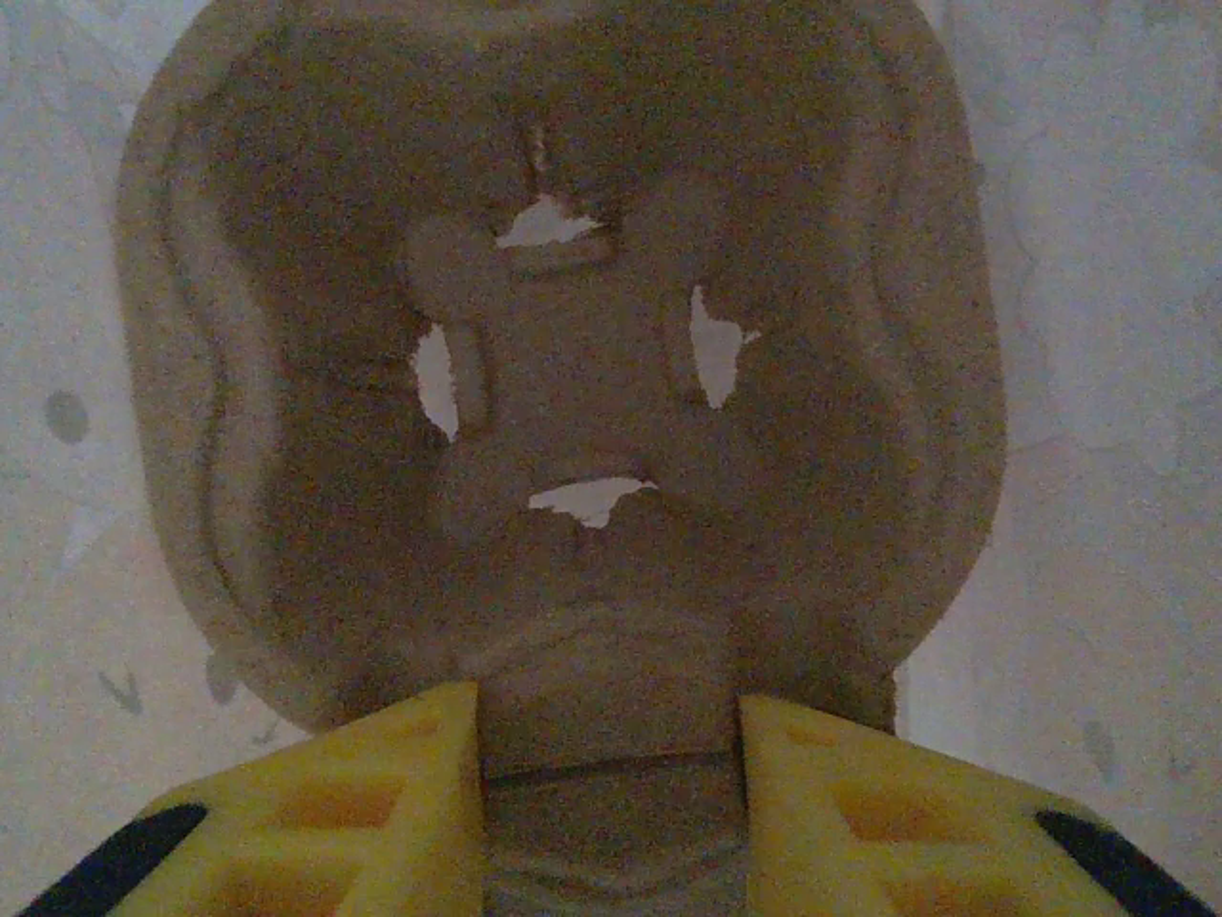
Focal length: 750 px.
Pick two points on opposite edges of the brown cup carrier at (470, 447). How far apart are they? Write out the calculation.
Actual size ≈ 10.3 cm
Edges: (144, 447), (1003, 447)
Apparent size = 1003 − 144 = 859 px
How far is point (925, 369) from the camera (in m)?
0.091
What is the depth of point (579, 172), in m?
0.118
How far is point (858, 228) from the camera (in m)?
0.093
